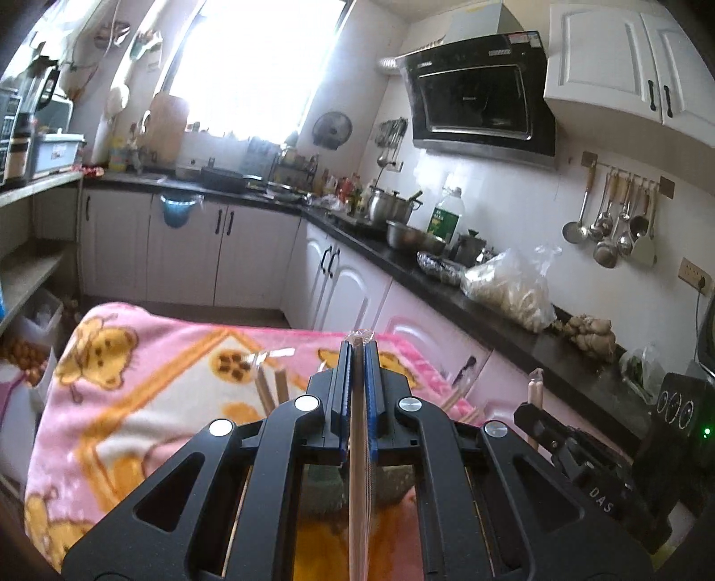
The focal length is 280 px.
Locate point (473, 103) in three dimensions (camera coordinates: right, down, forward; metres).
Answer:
(0.542, -0.847, 1.003)

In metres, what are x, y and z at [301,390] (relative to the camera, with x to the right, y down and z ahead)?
(-0.097, 0.185, 0.452)

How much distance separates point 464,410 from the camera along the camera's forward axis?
510mm

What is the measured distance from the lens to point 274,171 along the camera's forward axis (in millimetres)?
1728

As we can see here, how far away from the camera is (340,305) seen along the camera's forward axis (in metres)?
1.104

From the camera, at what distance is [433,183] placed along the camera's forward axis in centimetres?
144.7

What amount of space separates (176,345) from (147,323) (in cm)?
8.3

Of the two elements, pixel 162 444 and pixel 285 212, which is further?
pixel 285 212

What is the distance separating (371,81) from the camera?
1.787 metres

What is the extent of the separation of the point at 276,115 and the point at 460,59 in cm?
133.2

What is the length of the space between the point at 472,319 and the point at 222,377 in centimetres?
52.4

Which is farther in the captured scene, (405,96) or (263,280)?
(405,96)

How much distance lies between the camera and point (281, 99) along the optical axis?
1625mm

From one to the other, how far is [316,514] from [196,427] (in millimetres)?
199

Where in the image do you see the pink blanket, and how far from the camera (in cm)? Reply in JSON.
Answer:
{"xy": [148, 384], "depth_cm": 32.2}

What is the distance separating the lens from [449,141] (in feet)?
4.088

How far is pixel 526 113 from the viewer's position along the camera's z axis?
795 millimetres

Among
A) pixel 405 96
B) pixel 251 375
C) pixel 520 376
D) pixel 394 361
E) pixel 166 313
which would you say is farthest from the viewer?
pixel 405 96
